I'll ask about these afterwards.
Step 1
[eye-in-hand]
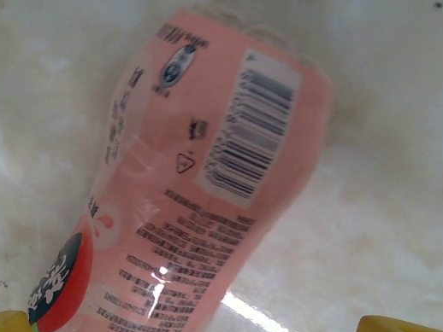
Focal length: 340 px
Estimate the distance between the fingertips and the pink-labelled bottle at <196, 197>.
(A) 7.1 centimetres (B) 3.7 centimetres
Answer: B
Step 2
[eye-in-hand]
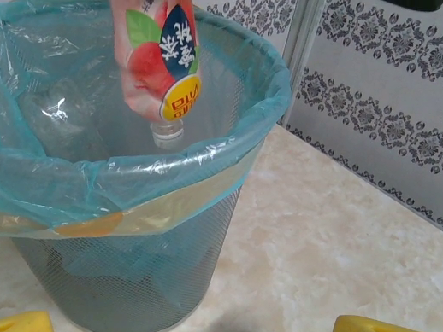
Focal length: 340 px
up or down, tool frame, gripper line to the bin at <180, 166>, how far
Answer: 1.4 centimetres up.
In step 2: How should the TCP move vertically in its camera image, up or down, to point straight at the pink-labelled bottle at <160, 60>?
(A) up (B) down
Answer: A
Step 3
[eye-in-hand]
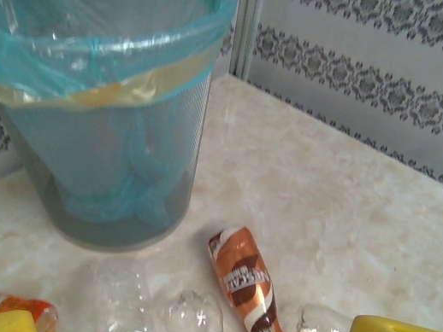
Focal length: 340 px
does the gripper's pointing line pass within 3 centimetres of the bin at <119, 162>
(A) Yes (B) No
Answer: B
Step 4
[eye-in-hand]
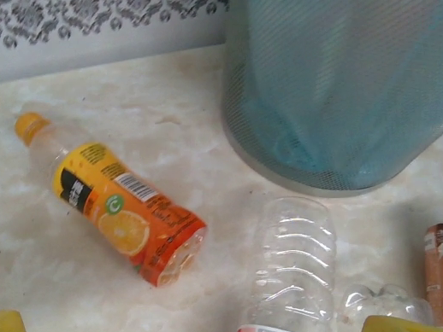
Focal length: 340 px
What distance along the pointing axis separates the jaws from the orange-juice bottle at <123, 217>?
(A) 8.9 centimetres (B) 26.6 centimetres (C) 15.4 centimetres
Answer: C
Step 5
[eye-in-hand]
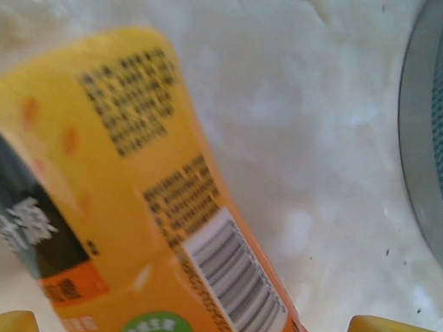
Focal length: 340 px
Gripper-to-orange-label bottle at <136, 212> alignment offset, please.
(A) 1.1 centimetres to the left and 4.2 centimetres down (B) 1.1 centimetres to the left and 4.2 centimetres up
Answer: B
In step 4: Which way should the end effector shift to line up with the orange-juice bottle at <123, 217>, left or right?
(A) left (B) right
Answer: A
